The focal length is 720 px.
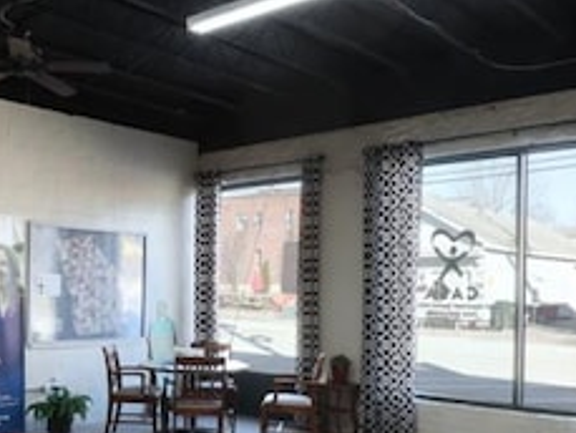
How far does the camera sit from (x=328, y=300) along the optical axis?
305 inches

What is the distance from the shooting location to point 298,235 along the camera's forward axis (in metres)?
8.31

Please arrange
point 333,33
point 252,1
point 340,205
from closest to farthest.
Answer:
point 252,1 → point 333,33 → point 340,205

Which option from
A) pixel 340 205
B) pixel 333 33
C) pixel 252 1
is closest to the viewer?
pixel 252 1

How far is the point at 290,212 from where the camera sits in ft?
27.9

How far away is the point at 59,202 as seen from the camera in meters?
7.42

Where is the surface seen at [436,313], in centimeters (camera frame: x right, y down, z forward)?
(138, 98, 741)

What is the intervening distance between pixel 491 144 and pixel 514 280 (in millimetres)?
1244

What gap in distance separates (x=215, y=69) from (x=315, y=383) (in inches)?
127

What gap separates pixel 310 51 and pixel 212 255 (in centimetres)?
271

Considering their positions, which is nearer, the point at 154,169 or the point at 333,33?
the point at 333,33

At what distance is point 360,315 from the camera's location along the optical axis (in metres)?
7.49

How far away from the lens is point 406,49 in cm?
717

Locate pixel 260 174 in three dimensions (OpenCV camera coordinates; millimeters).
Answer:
(-375, -460, 8560)

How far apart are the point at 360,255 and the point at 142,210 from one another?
8.44 ft

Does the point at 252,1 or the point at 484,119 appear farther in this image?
the point at 484,119

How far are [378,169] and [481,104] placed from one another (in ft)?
3.45

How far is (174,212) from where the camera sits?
8.77m

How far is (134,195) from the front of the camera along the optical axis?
8.26 meters

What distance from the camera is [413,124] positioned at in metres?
7.45

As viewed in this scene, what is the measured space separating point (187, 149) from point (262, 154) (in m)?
1.06

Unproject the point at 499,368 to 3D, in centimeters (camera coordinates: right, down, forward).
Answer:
(187, 143, 704)

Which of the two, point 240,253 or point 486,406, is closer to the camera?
point 486,406
